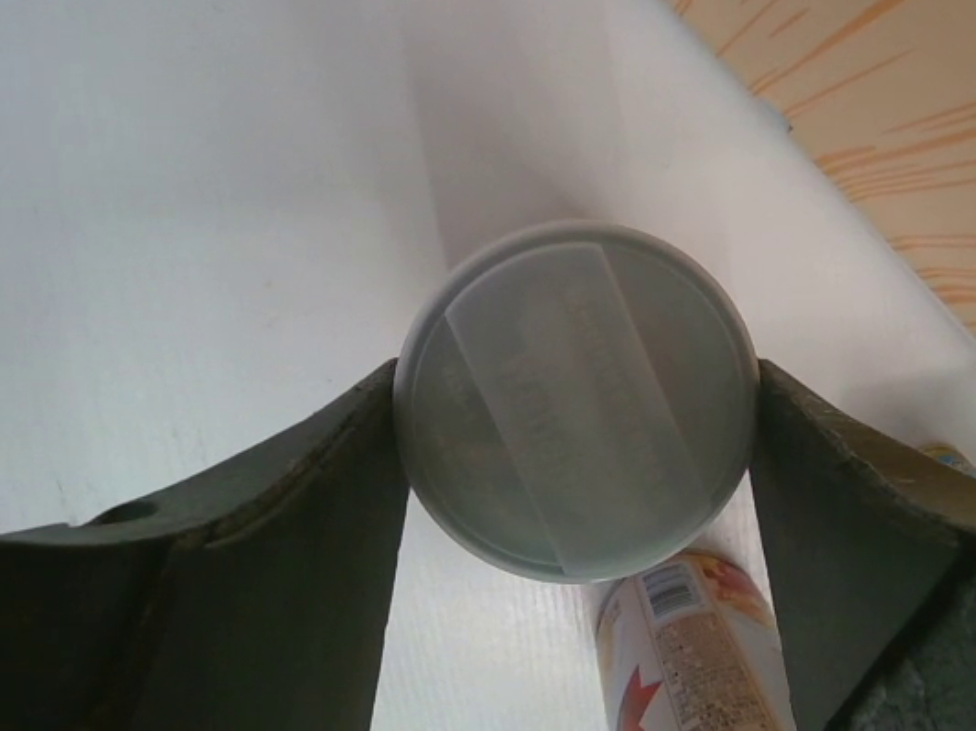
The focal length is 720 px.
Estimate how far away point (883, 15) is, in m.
0.152
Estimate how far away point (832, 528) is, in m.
0.092
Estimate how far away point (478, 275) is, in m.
0.121
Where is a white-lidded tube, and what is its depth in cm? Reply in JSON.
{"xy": [550, 310], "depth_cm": 12.2}
